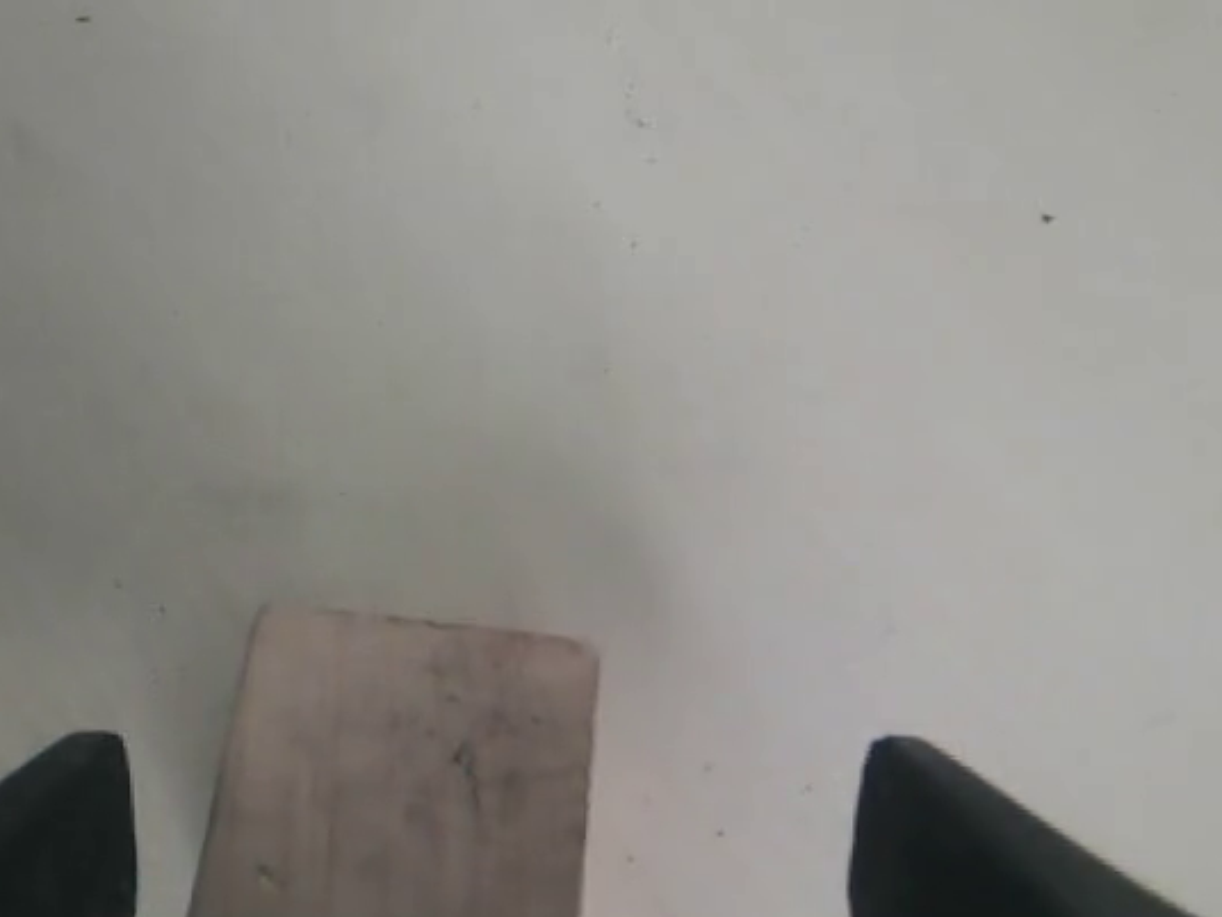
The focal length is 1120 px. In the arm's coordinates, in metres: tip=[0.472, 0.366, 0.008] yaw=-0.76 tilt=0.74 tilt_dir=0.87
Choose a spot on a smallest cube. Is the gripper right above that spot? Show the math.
Smallest cube: at (397, 817)
Spot straight below the gripper: (487, 803)
Gap right in the picture ≈ -0.009 m
Gap up in the picture ≈ -0.002 m
Picture right, in the arm's axes = (cos(yaw), sin(yaw)) = (cos(-0.76), sin(-0.76)) = (0.725, -0.689)
Picture up, in the arm's axes = (-sin(yaw), cos(yaw)) = (0.689, 0.725)
Move = gap right * picture right + gap up * picture up = -0.009 * (0.725, -0.689) + (-0.002) * (0.689, 0.725) = (-0.008, 0.005) m
Target = tip + move = (0.472, 0.366) + (-0.008, 0.005) = (0.464, 0.371) m
Distance to move = sqrt((-0.008)^2 + 0.005^2) = 0.009 m
Lined up (within 0.02 m)? 0.009 < 0.02, so yes
